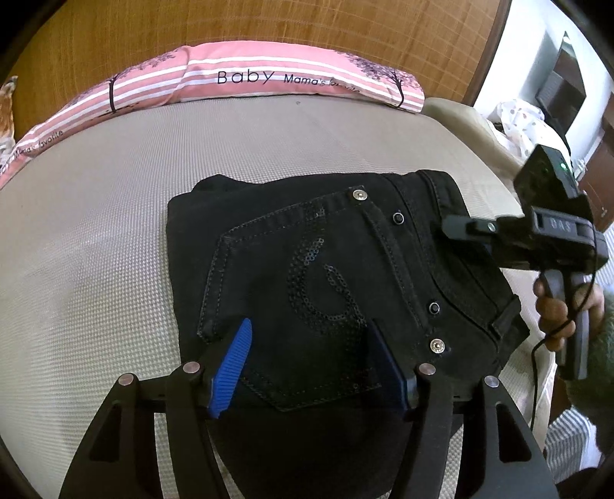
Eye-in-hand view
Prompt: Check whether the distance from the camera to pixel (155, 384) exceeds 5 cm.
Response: Yes

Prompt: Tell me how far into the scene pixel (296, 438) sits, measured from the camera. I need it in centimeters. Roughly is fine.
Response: 10 cm

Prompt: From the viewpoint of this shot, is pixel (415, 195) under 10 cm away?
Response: No

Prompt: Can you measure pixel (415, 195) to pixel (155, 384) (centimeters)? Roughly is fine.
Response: 22 cm

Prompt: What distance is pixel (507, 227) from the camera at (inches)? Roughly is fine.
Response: 5 in

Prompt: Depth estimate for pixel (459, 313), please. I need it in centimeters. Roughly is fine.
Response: 15 cm

